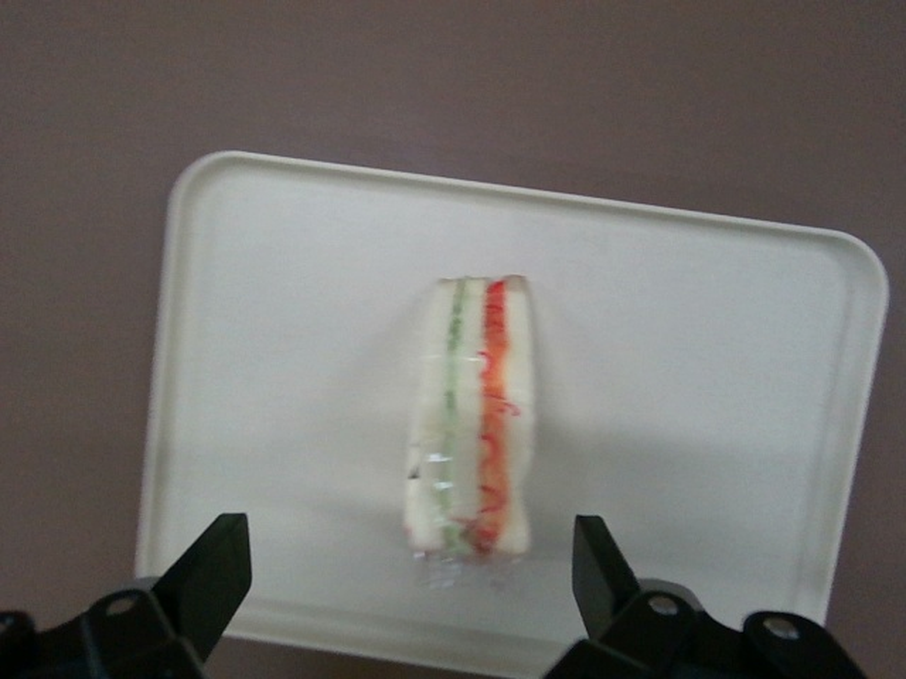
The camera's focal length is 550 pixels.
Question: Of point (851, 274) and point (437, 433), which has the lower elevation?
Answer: Point (851, 274).

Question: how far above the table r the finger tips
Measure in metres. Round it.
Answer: 0.14 m.

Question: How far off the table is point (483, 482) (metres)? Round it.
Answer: 0.06 m.

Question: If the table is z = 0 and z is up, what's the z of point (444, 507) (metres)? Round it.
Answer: 0.06 m.

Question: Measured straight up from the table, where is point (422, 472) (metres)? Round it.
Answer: 0.06 m.

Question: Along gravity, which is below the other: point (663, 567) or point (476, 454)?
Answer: Point (663, 567).

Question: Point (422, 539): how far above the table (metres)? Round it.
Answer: 0.06 m.

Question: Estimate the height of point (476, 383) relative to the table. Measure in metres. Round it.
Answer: 0.06 m.

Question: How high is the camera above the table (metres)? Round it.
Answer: 0.30 m.

